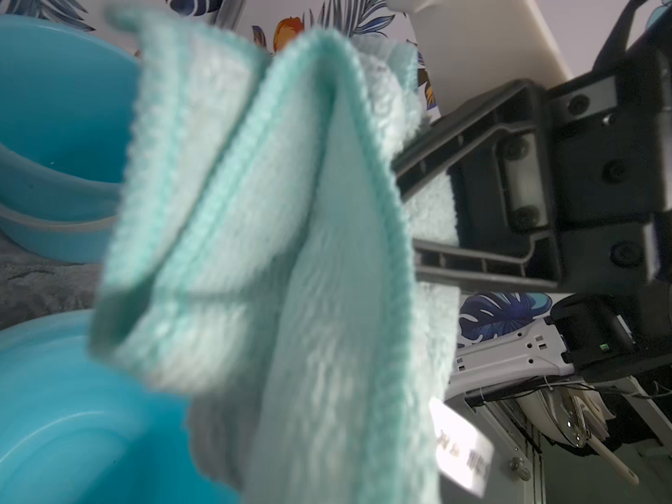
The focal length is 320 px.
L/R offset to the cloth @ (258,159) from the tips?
0.6 inches left
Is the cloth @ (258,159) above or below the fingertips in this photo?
above
